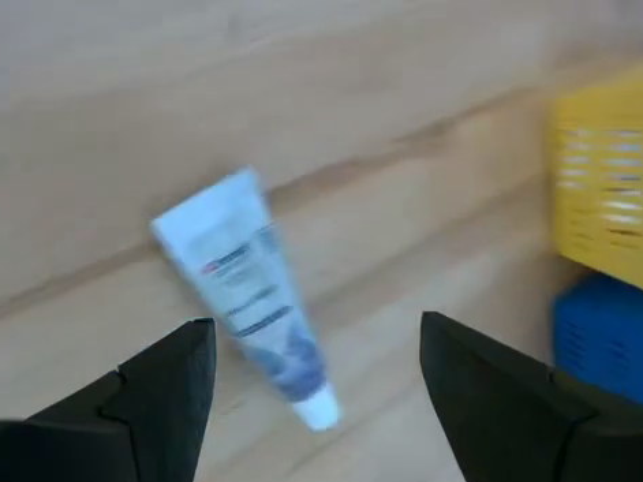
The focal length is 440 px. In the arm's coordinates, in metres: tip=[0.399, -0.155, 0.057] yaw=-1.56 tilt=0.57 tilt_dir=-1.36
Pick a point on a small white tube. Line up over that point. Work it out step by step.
Small white tube: at (242, 290)
Going straight down, the gripper lands at: (233, 280)
Error right in the image: about 0.003 m
Error up in the image: about -0.004 m
Image right, in the arm's axes = (cos(yaw), sin(yaw)) = (cos(-1.56), sin(-1.56)) = (0.011, -1.000)
Image up, in the arm's axes = (-sin(yaw), cos(yaw)) = (1.000, 0.011)
Move = error right * image right + error up * image up = 0.003 * (0.011, -1.000) + (-0.004) * (1.000, 0.011) = (-0.004, -0.003) m
New position = tip + move = (0.399, -0.155) + (-0.004, -0.003) = (0.395, -0.158) m
Length of the move = sqrt((-0.004)^2 + (-0.003)^2) = 0.005 m
Lined up before moving (within 0.02 m)? 0.005 < 0.02, so yes
